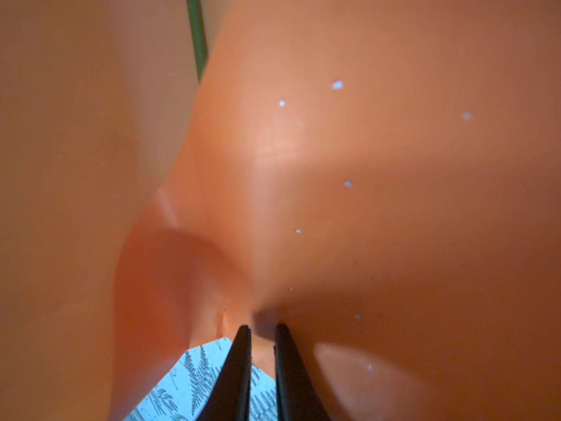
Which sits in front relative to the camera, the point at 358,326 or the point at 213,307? the point at 358,326
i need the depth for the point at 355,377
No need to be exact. approx. 8cm
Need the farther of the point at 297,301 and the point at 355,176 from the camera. the point at 297,301
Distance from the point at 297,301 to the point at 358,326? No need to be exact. approx. 2cm
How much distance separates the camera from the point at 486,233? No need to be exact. approx. 6cm
